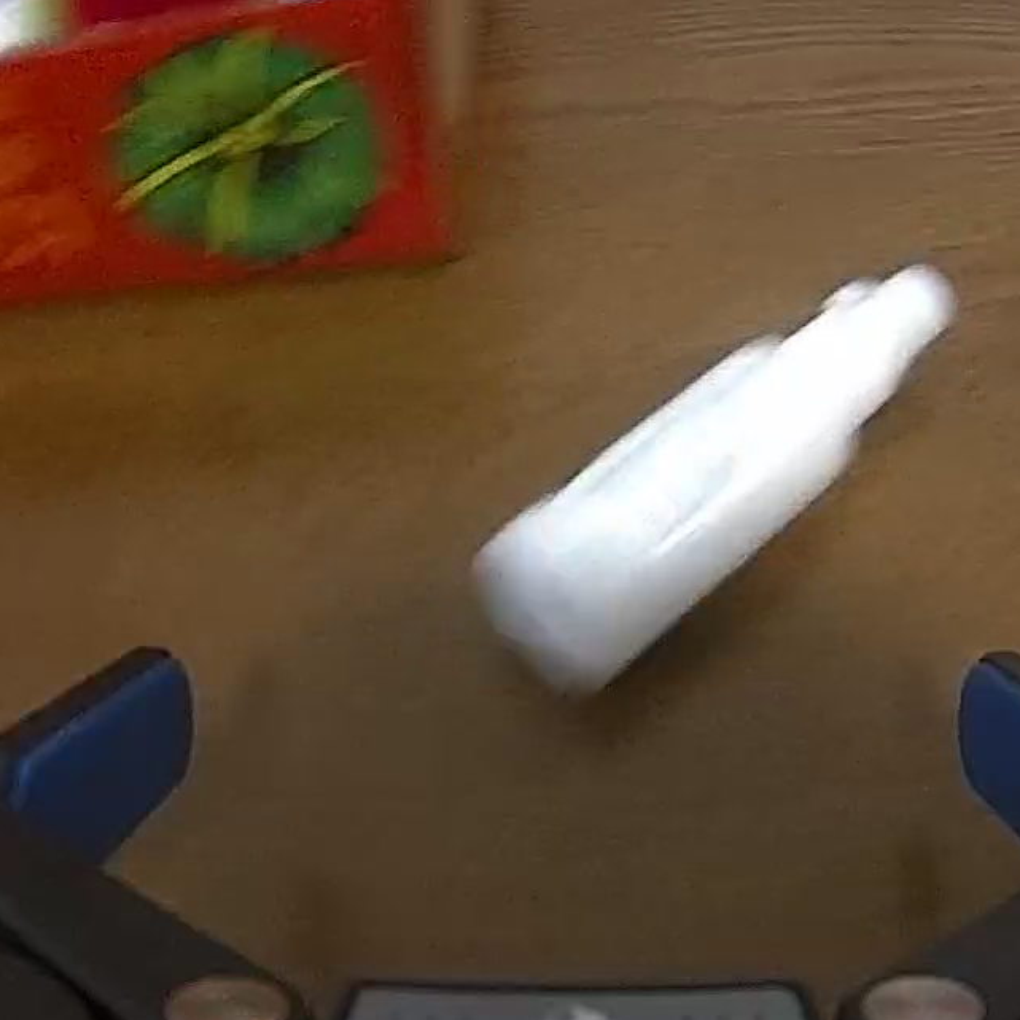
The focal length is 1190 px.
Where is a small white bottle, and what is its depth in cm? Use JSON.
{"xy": [592, 572], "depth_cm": 17.1}
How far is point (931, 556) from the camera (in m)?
0.198
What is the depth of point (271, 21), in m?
0.206
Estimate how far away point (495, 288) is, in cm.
25.3
